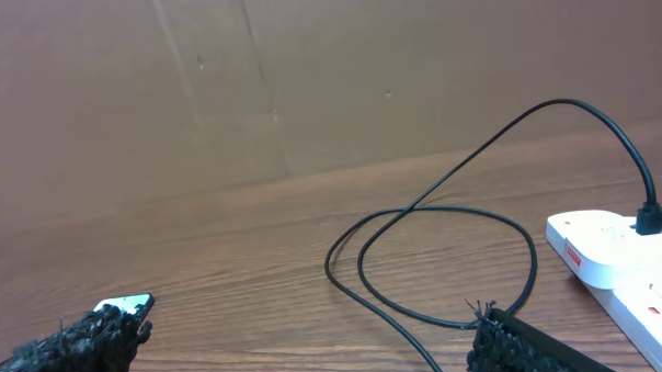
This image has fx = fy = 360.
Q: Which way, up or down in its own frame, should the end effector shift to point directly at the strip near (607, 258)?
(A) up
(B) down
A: B
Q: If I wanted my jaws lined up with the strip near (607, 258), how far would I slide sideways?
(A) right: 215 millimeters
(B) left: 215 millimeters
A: A
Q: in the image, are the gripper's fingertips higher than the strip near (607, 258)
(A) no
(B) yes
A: A
